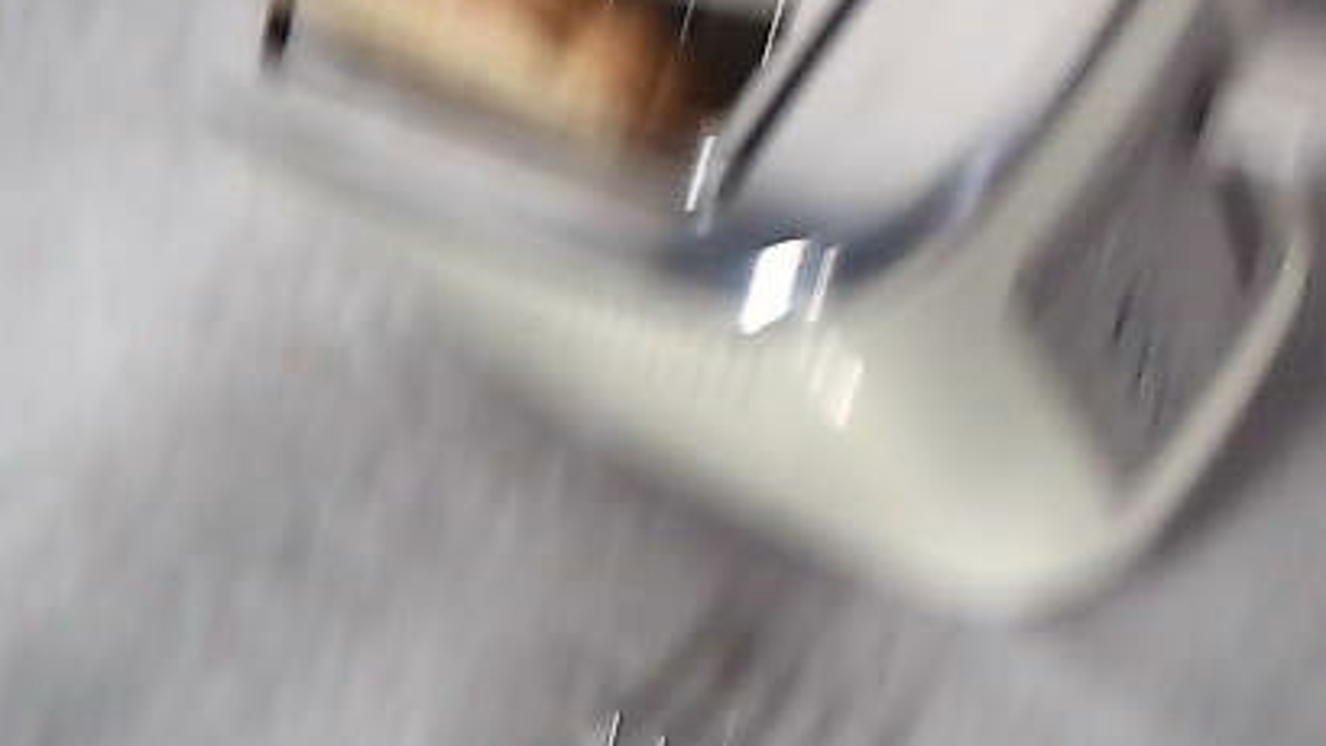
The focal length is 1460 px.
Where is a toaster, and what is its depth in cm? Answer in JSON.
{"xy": [951, 296], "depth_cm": 26.8}
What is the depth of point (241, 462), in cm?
58.1
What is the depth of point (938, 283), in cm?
26.3
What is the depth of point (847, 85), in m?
0.27
